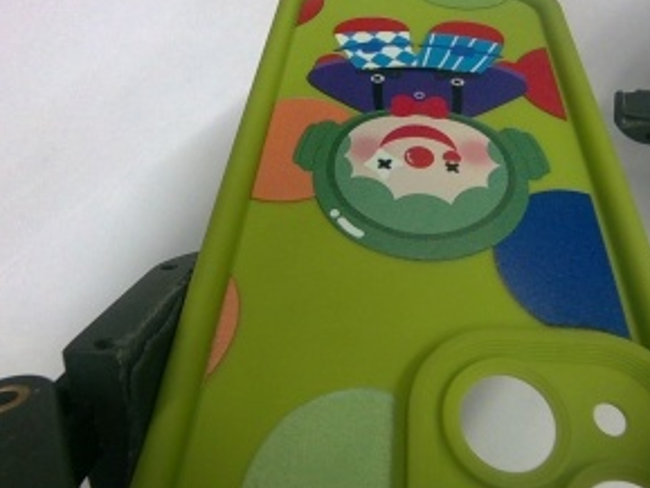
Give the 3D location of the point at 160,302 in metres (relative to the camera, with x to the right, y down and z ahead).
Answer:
(-0.023, 0.008, 0.071)

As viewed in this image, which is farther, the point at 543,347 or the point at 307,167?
the point at 307,167

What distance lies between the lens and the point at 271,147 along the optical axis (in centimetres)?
8.7

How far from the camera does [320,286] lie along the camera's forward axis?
0.071 m

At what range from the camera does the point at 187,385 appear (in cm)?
6.5

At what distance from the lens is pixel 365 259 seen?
0.238ft

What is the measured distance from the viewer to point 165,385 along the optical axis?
66 millimetres

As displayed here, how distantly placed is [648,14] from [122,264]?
0.254 m

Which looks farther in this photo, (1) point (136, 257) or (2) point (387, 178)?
(1) point (136, 257)

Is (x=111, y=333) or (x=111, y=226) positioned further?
(x=111, y=226)

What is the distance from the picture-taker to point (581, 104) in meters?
0.088

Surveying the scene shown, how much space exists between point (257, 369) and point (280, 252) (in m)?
0.018

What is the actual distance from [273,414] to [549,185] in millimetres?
56

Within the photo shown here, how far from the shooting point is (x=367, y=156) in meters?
0.084

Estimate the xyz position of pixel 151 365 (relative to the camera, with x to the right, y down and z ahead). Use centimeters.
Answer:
(-2.3, 1.6, 6.6)

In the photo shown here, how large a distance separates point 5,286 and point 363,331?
5.76 inches

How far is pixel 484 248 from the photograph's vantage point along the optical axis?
0.235 ft

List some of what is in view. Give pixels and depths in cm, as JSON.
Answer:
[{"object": "case", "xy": [417, 257], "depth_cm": 7.2}]
